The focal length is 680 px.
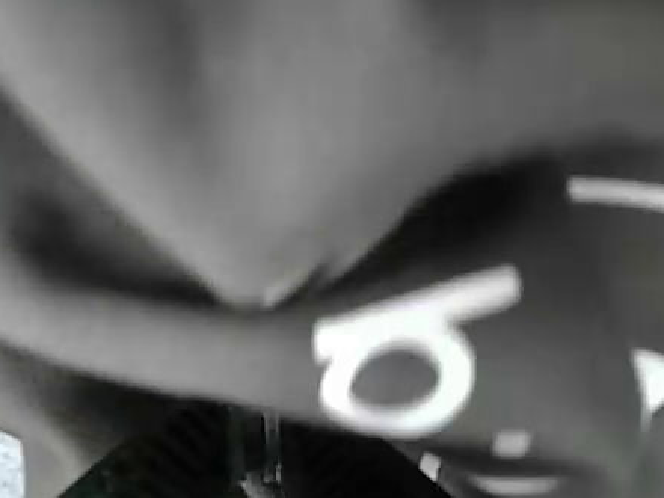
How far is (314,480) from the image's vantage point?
0.326 ft

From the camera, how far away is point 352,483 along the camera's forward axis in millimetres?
98

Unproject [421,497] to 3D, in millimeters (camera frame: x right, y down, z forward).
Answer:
(12, 34, 94)

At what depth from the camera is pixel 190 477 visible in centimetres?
9.7

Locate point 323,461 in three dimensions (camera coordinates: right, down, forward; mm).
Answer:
(-1, 33, 104)

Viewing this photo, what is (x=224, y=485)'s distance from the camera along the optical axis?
11.1 centimetres

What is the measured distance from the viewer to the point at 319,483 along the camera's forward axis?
0.10 meters

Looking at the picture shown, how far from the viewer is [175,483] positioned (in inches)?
3.76

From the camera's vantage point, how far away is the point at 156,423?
0.11 m

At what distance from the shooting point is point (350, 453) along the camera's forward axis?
106 millimetres

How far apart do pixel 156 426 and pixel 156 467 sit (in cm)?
1.1

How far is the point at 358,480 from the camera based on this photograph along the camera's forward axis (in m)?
0.10

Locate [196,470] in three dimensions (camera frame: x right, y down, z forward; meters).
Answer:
(-0.020, 0.033, 0.100)
